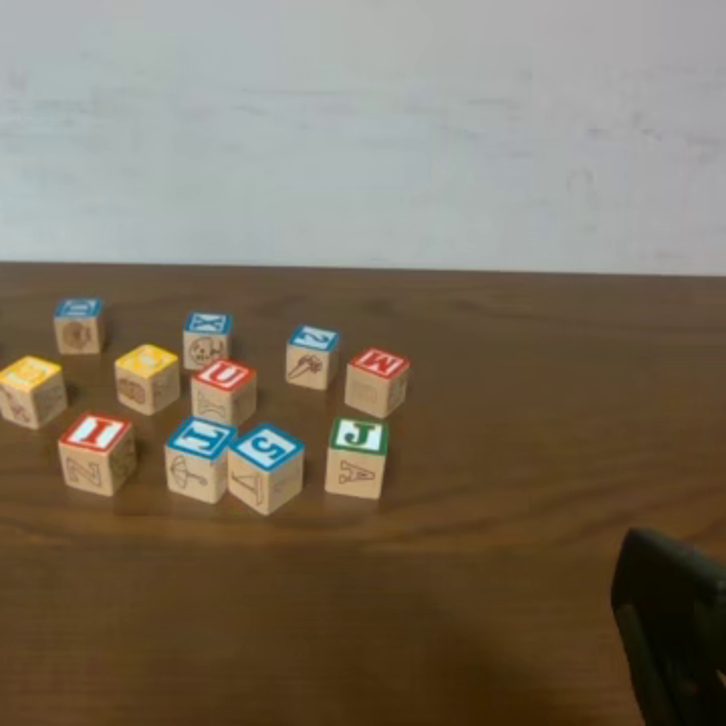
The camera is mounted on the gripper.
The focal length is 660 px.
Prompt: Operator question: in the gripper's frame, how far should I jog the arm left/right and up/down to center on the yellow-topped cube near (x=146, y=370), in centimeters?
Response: 7.7 left, 10.0 down

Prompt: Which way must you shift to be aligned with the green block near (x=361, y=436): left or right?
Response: right

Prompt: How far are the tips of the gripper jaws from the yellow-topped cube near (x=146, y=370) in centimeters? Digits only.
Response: 31.5

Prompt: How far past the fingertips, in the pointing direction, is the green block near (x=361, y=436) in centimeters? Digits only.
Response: 22.6

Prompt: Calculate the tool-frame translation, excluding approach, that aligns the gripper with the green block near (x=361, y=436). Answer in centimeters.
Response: 4.8 right, 10.9 down

